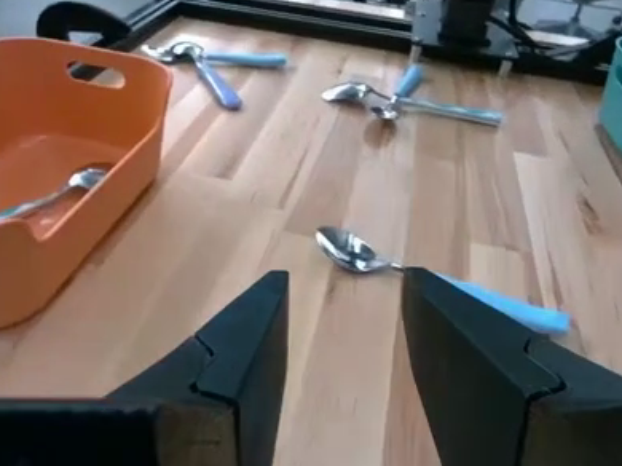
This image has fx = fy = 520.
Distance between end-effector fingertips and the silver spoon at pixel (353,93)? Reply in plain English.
The gap from the gripper tips to the silver spoon at pixel (353,93) is around 0.427 m.
